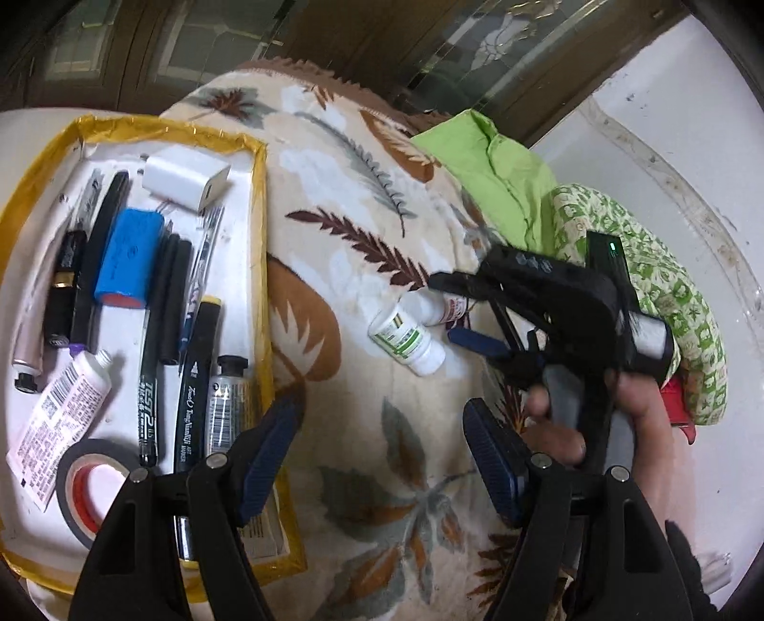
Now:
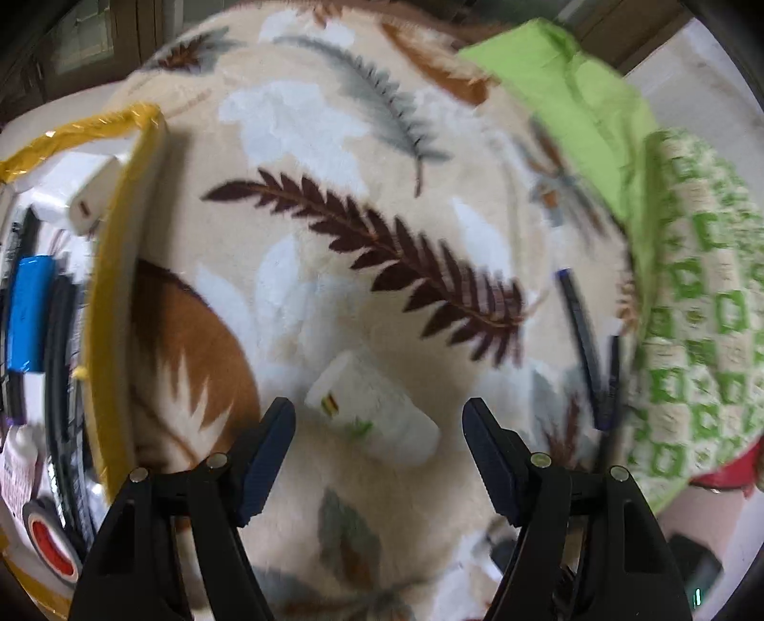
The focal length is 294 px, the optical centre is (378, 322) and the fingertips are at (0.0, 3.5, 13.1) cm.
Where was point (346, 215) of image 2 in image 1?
[370, 243]
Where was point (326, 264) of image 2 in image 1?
[364, 267]
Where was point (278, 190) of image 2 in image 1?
[331, 222]
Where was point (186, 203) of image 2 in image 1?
[276, 215]
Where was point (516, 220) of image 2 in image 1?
[457, 255]
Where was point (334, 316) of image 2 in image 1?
[373, 294]
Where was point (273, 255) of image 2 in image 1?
[335, 258]
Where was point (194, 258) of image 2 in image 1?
[288, 250]
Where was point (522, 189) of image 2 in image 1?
[459, 237]
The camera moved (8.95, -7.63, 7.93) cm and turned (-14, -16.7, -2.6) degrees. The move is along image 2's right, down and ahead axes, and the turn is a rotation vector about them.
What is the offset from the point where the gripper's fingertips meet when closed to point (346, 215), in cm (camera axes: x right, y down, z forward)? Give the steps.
Same point in image 1: (370, 243)
Lens distortion: small
Corrected for the turn = (370, 243) rotated by (14, 16.7, 2.6) degrees = (468, 155)
Shift in x = 468 - 346 = 122 px
Pixels from centre = 468 - 378 = 90 px
Depth = (focal length × move right - pixels from centre × move ahead) / shift = (294 × 8.95 - 90 × 7.93) / 122 = (2631.3 - 713.7) / 122 = 1917.6 / 122 = 15.7 cm
Right of the camera ≈ -1.8 cm
Down from the camera ≈ -6.0 cm
Offset = (right, down, depth) - fingertips = (-1.8, -6.0, 15.7) - (0.0, 3.5, 13.1) = (-1.8, -9.5, 2.6) cm
Between the fingers? no
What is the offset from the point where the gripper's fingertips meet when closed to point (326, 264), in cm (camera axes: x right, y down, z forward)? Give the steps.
Same point in image 1: (364, 267)
Lens distortion: small
Corrected for the turn = (364, 267) rotated by (14, 16.7, 2.6) degrees = (459, 185)
Shift in x = 459 - 326 = 133 px
Pixels from centre = 459 - 378 = 81 px
Depth = (focal length × move right - pixels from centre × move ahead) / shift = (294 × 8.95 - 81 × 7.93) / 133 = (2631.3 - 642.33) / 133 = 1988.97 / 133 = 15.0 cm
Right of the camera = (x - centre x) × depth / focal length = (326 - 378) × 15.0 / 294 = -2.7 cm
Down from the camera = (y - centre y) × depth / focal length = (264 - 322) × 15.0 / 294 = -3.0 cm
Offset = (right, down, depth) - fingertips = (-2.7, -3.0, 15.0) - (0.0, 3.5, 13.1) = (-2.7, -6.5, 1.9) cm
Between the fingers? no
